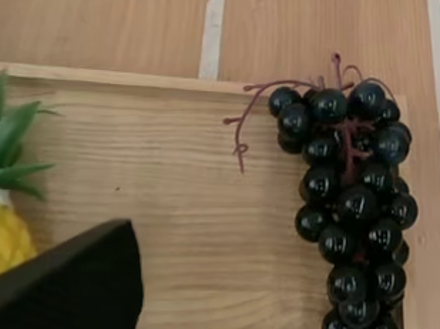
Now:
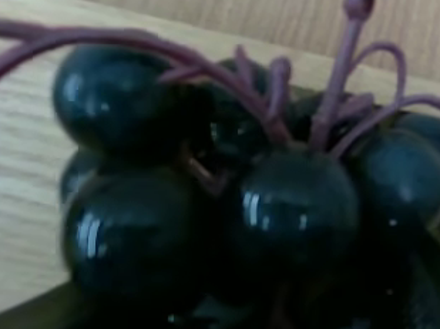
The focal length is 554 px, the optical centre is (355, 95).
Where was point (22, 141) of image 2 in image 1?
[226, 139]
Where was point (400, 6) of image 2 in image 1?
[353, 72]
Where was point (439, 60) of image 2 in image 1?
hidden
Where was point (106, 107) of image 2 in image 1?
[287, 98]
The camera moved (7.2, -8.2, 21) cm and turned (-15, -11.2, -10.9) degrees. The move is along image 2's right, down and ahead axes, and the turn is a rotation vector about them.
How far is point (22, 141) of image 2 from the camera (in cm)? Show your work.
Same point in image 1: (226, 139)
Lens distortion: small
With the camera's turn undone = (226, 139) rotated by (15, 11.2, 10.9) degrees = (343, -21)
Shift in x = 343 - 22 = 321 px
Pixels from centre = 343 - 355 = -12 px
Depth = (focal length * move right - pixels from centre * move ahead) / shift = (554 * 7.2 - (-12) * 21) / 321 = (3988.8 - (-252)) / 321 = 4240.8 / 321 = 13.2 cm
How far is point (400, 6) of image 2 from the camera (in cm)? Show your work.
Same point in image 1: (353, 72)
Lens distortion: small
With the camera's turn undone = (353, 72) rotated by (15, 11.2, 10.9) degrees = (484, -69)
Shift in x = 484 - 400 = 84 px
Pixels from centre = 484 - 355 = 129 px
Depth = (focal length * move right - pixels from centre * move ahead) / shift = (554 * 7.2 - 129 * 21) / 84 = (3988.8 - 2709) / 84 = 1279.8 / 84 = 15.2 cm
